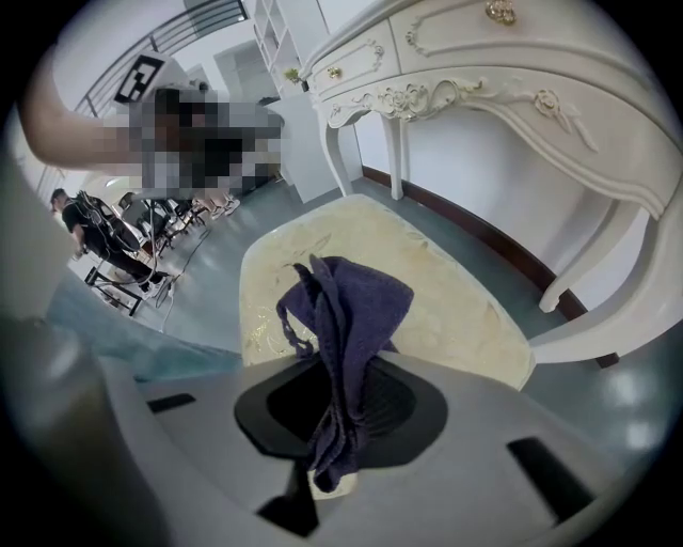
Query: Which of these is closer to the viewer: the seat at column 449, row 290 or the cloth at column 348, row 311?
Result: Should be the cloth.
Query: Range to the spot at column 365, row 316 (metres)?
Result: Roughly 0.083 m.
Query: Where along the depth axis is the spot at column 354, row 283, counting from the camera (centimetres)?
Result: Maybe 8.9 cm.
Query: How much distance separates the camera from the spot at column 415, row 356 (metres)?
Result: Roughly 0.102 m.
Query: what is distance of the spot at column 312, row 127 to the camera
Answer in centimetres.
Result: It's about 90.2 cm away.
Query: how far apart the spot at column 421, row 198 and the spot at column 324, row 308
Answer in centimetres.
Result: Close to 99.5 cm.
